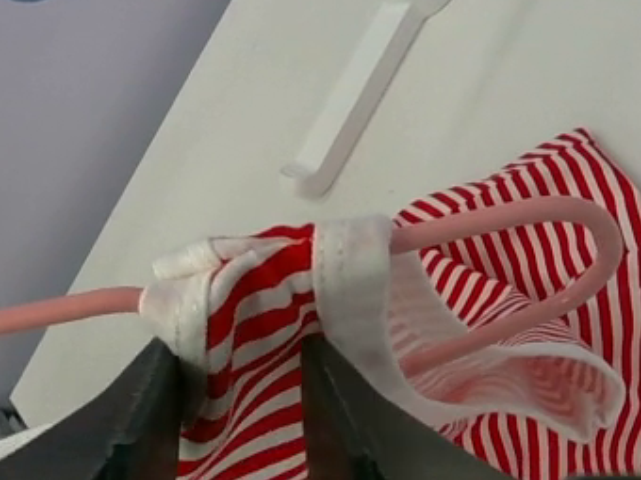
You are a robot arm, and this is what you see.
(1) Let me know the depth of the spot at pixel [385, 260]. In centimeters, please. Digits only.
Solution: 14.7
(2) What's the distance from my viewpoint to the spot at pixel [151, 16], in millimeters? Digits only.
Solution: 734
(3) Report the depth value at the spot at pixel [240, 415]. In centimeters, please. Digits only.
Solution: 15.6
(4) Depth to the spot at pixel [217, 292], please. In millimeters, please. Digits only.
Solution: 135
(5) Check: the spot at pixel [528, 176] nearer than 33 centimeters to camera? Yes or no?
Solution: No
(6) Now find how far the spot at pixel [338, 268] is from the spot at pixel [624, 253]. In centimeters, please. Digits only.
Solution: 26.9
